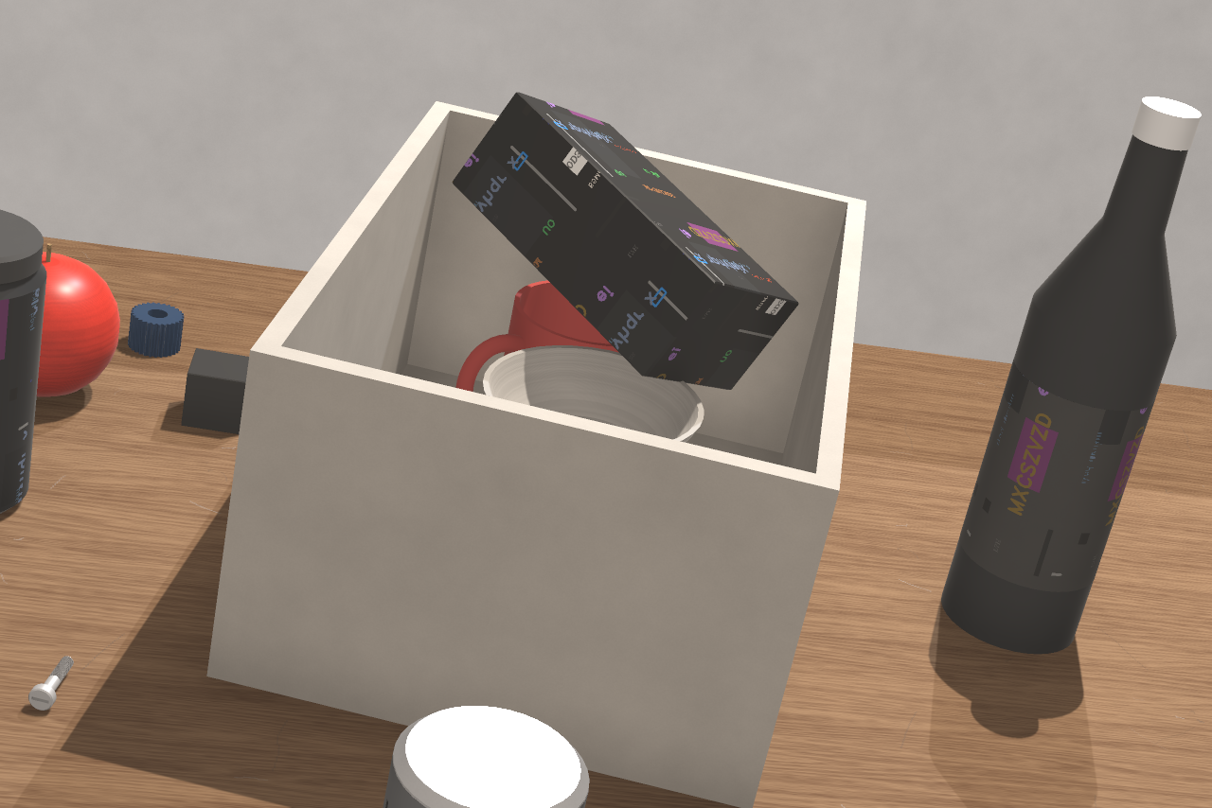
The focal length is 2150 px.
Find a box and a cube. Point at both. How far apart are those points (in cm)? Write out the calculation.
Box: pixel (624, 244), depth ≈ 110.4 cm
Cube: pixel (215, 391), depth ≈ 120.0 cm
Offset in the image plane ≈ 24.0 cm
Depth offset = 120.0 - 110.4 = 9.6 cm
Distance = √(offset in the image plane² + depth offset²) = √(24.0² + 9.6²) = 25.8 cm
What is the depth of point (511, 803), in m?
0.774
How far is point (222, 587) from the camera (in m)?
0.977
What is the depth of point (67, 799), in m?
0.901
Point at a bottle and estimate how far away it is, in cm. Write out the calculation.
Position in the image: (1075, 409)
Opposite edges: (994, 645), (1176, 101)
Size in pixels = √((1176 - 994)² + (645 - 101)²) = 574 px
True size ≈ 30.6 cm
Depth = focal length · true size / size in pixels = 2150 · 30.6 / 574 = 114.6 cm
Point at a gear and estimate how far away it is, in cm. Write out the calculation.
Position in the image: (155, 329)
Opposite edges: (152, 356), (158, 303)
Size in pixels = √((158 - 152)² + (356 - 303)²) = 53 px
True size ≈ 3.4 cm
Depth = focal length · true size / size in pixels = 2150 · 3.4 / 53 = 137.9 cm
